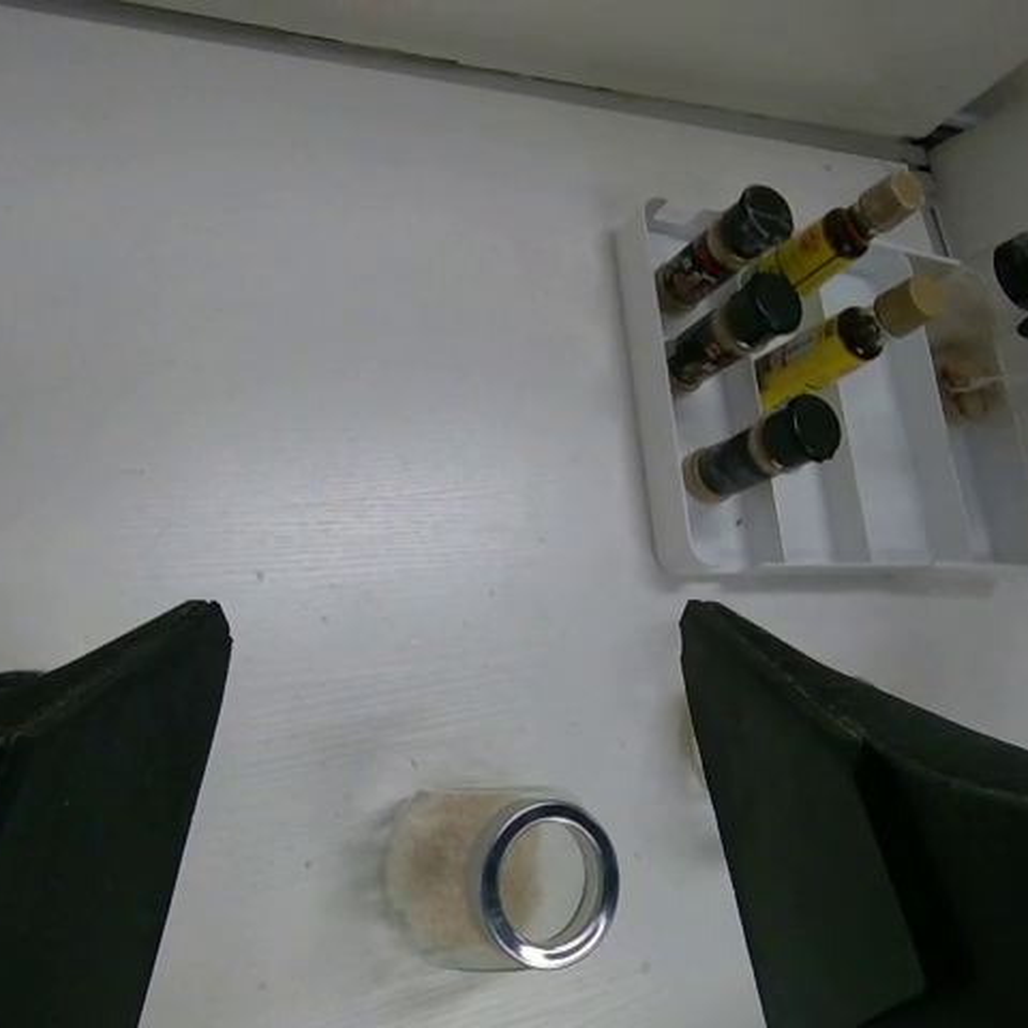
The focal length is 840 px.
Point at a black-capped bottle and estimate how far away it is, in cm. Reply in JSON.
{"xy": [763, 311], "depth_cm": 49.2}
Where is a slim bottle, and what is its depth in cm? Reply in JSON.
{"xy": [759, 223], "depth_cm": 50.8}
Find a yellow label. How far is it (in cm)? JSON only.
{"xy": [806, 365], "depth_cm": 54.6}
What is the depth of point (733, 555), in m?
0.57
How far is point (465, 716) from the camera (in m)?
0.47
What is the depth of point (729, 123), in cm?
69.2
